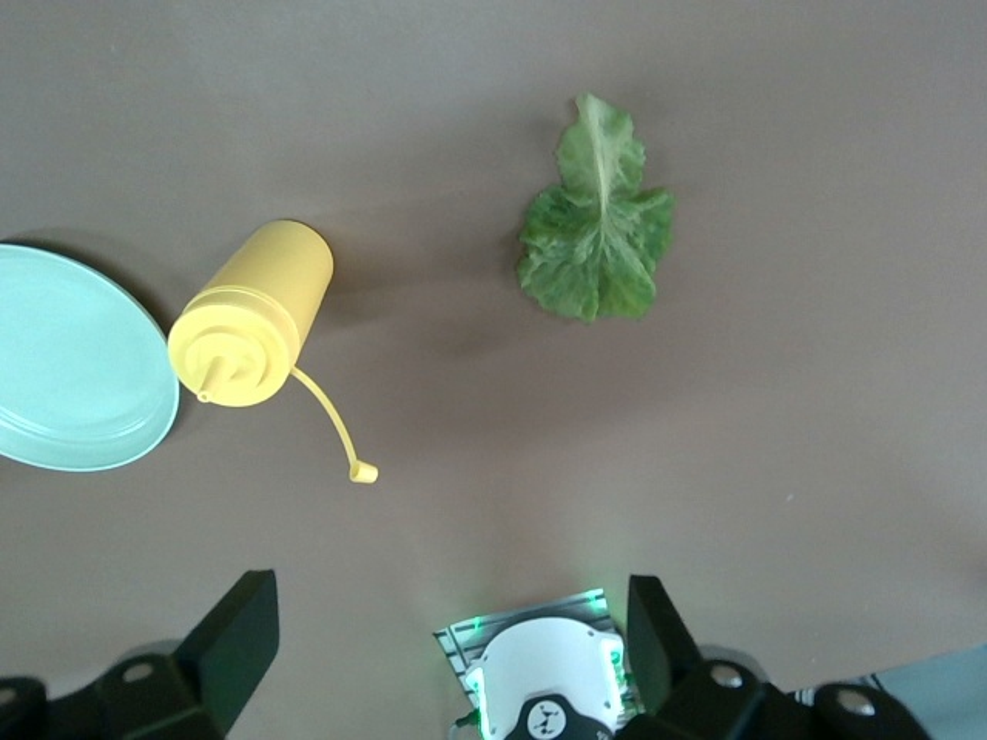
The longest measurement of the lettuce at pixel (594, 235) is around fifteen centimetres.
For the lettuce at pixel (594, 235), the width is eleven centimetres.
The yellow squeeze bottle at pixel (238, 338) has a depth from the camera of thirty centimetres.
As far as I can tell, the lettuce at pixel (594, 235) is forty-five centimetres from the camera.
